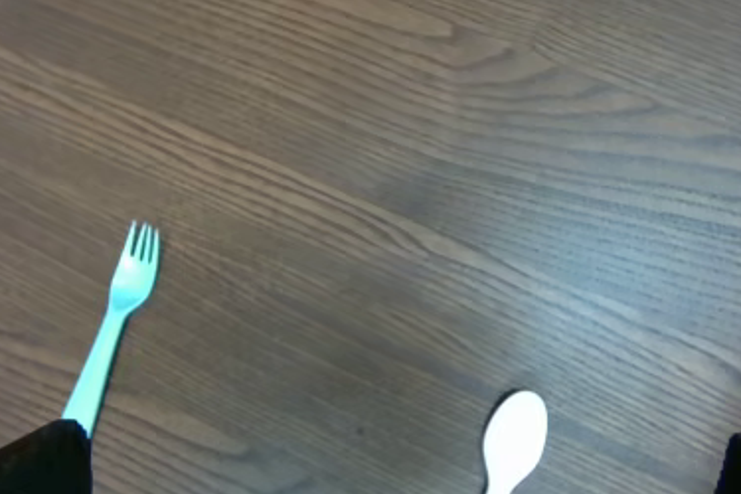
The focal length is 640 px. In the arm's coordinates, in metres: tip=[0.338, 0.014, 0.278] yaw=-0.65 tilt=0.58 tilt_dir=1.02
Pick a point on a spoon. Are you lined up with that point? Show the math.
Spoon: at (516, 431)
Going straight down, the gripper lands at: (439, 342)
Offset right in the picture ≈ 0.044 m
Offset up in the picture ≈ -0.048 m
Picture right, in the arm's axes = (cos(yaw), sin(yaw)) = (cos(-0.65), sin(-0.65)) = (0.796, -0.605)
Picture up, in the arm's axes = (-sin(yaw), cos(yaw)) = (0.605, 0.796)
Move = offset right × picture right + offset up × picture up = 0.044 × (0.796, -0.605) + (-0.048) × (0.605, 0.796) = (0.006, -0.065) m
New position = tip + move = (0.338, 0.014) + (0.006, -0.065) = (0.344, -0.051) m
Length of the move = √(0.006² + (-0.065)²) = 0.065 m
Lined up (within 0.02 m)? 0.065 ≥ 0.02, so no
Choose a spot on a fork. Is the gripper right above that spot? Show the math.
Fork: at (139, 257)
Going straight down, the gripper lands at: (439, 342)
Offset right in the picture ≈ -0.183 m
Offset up in the picture ≈ 0.048 m
Picture right, in the arm's axes = (cos(yaw), sin(yaw)) = (cos(-0.65), sin(-0.65)) = (0.796, -0.605)
Picture up, in the arm's axes = (-sin(yaw), cos(yaw)) = (0.605, 0.796)
Move = offset right × picture right + offset up × picture up = -0.183 × (0.796, -0.605) + 0.048 × (0.605, 0.796) = (-0.117, 0.149) m
New position = tip + move = (0.338, 0.014) + (-0.117, 0.149) = (0.221, 0.163) m
Length of the move = √((-0.117)² + 0.149²) = 0.189 m
Lined up (within 0.02 m)? 0.189 ≥ 0.02, so no
